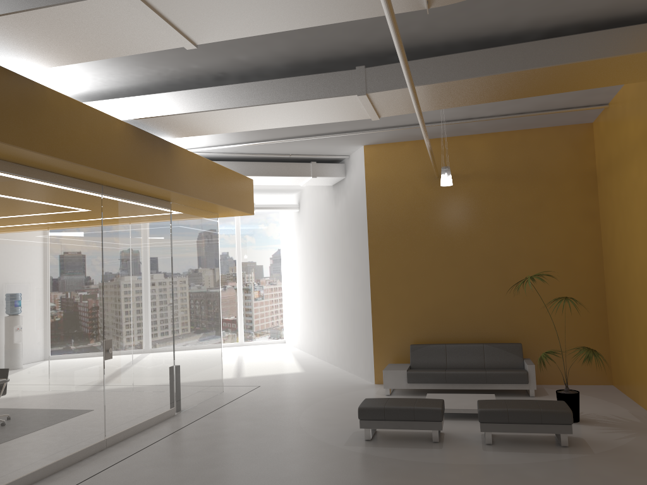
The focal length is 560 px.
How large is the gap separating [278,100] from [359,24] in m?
1.36

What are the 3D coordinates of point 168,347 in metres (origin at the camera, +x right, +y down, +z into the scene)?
(-2.35, 1.58, 8.48)

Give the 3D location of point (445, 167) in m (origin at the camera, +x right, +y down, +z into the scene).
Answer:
(1.78, -1.09, 8.19)

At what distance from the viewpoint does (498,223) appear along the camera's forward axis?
10.0 m

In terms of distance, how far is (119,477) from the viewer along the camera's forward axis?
583 cm

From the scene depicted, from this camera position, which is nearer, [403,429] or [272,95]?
[272,95]

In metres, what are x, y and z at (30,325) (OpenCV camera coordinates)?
(-3.06, 0.86, 5.83)

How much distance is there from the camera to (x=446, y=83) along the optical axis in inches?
239

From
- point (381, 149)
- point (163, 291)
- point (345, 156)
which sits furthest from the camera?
point (345, 156)

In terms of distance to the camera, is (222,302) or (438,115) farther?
(222,302)

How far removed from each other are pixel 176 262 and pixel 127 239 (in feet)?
4.38

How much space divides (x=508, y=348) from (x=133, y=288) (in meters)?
6.13

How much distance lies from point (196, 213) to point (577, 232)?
259 inches

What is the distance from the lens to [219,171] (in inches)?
372

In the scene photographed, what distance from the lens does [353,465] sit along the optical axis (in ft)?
19.4

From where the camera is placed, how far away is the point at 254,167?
11284mm

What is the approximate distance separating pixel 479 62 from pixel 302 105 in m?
2.03

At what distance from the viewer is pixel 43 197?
241 inches

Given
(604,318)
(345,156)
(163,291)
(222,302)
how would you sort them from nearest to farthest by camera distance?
(163,291) < (604,318) < (345,156) < (222,302)

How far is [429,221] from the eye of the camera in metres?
10.3

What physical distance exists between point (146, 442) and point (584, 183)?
807 cm

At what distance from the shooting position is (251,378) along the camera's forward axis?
11.6 meters

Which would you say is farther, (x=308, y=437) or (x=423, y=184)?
(x=423, y=184)
